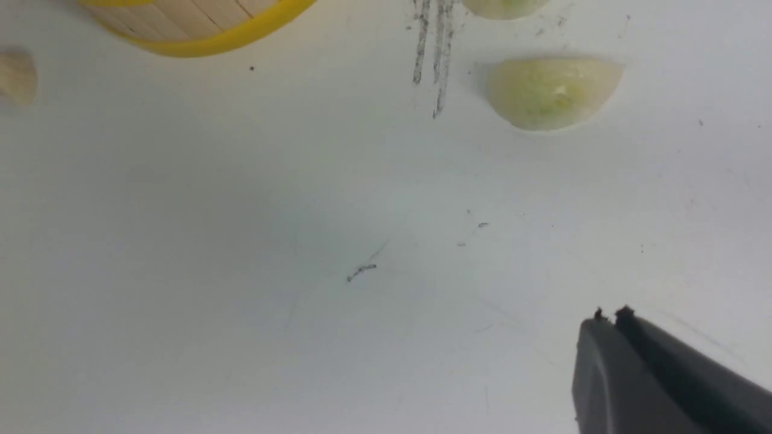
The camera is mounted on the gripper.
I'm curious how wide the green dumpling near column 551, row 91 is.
about 32 millimeters

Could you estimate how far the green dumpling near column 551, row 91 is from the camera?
about 228 millimeters

